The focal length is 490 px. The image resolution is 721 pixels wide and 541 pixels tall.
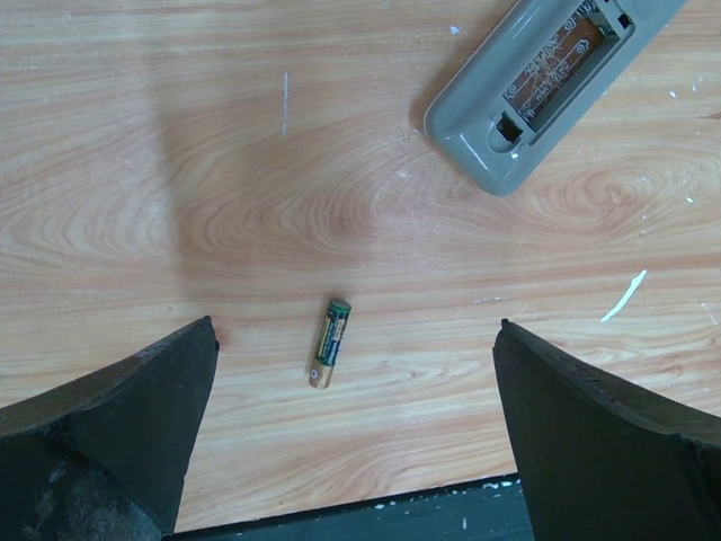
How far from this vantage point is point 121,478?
3.48 inches

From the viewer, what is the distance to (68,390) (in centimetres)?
8.9

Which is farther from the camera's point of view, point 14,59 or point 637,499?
point 14,59

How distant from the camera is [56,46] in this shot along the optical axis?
0.164 m

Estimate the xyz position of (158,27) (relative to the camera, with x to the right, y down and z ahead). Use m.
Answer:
(-0.070, -0.084, 0.168)

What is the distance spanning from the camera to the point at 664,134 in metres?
0.222

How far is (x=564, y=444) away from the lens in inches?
3.97

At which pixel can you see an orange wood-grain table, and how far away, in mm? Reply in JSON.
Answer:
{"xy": [98, 169], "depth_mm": 181}

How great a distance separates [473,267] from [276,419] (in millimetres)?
121

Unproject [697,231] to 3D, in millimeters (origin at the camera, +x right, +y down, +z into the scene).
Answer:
(172, -20, 246)

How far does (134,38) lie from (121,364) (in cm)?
12.2

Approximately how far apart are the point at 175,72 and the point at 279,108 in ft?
0.127

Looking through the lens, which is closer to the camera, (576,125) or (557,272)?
(576,125)

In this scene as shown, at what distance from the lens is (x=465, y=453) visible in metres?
0.273

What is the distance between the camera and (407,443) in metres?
0.262

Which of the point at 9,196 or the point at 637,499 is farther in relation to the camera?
the point at 9,196

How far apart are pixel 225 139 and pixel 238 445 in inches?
5.83

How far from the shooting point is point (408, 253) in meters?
0.219
